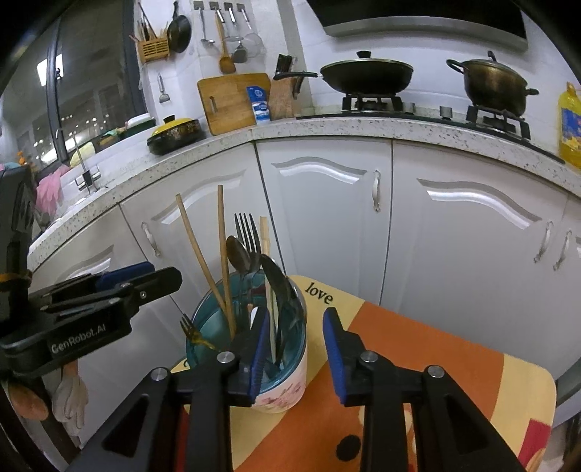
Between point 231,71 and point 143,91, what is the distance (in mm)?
495

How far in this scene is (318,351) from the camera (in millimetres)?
295

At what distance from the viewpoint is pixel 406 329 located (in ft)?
0.954

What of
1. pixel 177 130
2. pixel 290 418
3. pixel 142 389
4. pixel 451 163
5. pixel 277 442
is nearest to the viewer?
pixel 142 389

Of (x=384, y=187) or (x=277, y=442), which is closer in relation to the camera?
(x=277, y=442)

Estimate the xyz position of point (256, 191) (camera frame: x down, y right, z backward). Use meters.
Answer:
(-0.232, -0.127, -0.755)

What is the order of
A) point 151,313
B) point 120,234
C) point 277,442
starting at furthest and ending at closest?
point 151,313, point 120,234, point 277,442

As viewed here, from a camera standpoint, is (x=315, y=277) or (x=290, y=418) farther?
(x=315, y=277)

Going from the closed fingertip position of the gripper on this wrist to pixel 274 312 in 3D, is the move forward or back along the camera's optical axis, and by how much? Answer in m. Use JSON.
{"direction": "forward", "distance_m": 0.092}

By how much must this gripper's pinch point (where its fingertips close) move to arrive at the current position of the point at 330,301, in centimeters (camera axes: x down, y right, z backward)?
(3.7, 6.2, -23.5)

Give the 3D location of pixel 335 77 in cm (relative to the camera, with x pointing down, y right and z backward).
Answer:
(-57.1, 13.6, -53.3)

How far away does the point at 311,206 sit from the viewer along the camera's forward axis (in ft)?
2.260

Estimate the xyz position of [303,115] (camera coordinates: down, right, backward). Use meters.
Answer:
(-0.698, 0.054, -0.941)

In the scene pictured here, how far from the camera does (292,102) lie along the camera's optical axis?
84.8 cm

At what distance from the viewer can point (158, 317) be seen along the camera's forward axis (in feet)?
1.940

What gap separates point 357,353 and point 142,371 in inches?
31.79

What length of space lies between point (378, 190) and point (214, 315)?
1.520ft

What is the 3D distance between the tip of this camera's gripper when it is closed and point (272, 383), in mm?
72

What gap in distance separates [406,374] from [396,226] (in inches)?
20.68

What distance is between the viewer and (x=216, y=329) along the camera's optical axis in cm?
23.1

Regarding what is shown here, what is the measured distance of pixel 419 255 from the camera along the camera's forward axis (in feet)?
1.727

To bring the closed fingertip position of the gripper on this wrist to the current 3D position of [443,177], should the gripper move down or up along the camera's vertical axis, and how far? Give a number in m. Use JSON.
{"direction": "up", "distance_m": 0.206}

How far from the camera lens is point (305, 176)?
0.630 metres

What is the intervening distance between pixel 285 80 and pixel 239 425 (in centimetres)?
113.4

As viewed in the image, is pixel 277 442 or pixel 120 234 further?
pixel 120 234

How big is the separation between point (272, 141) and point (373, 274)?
0.523 m

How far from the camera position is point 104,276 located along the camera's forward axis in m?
0.134
